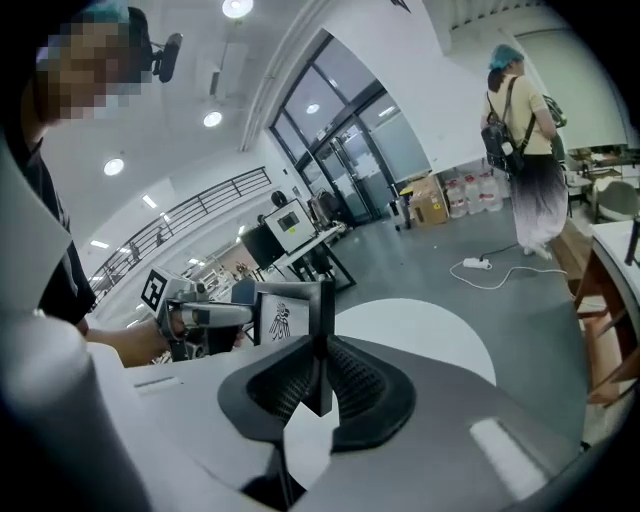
Between the point at <224, 200> and the point at <183, 250>, the lens is nearest to the point at <183, 250>.
The straight-line distance between the point at <373, 188> and the point at <372, 169> is 47 cm.
Depth-wise, the point at <373, 188> exceeds the point at <426, 158> by 125 cm.
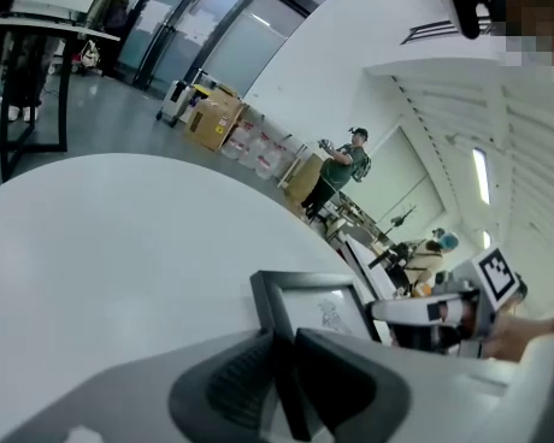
Between the point at <425, 208> and the point at <335, 76>, the lens is nearest to the point at <335, 76>.
The straight-line distance between the point at <255, 106> and the point at <257, 142> is 70 cm.
Depth-wise, the point at <420, 163> exceeds the point at <277, 196> by 102 cm.
